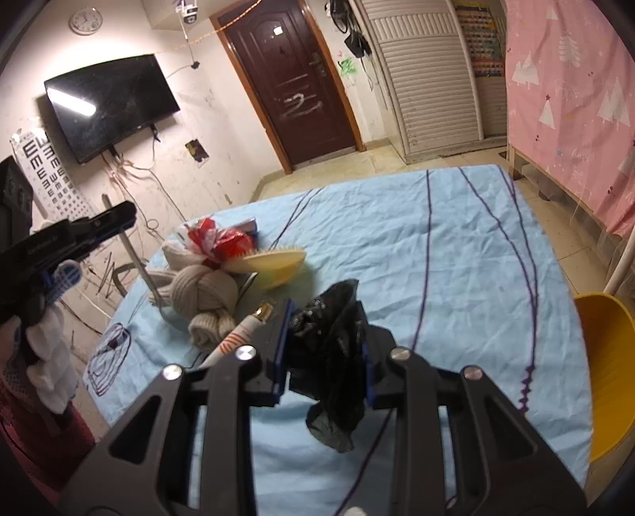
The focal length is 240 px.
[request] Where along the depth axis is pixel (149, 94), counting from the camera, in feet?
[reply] 3.4
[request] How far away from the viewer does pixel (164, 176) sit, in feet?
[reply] 4.1
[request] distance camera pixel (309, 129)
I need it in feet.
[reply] 7.6
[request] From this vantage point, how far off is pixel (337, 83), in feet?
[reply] 6.3
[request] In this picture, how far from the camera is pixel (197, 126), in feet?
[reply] 5.3
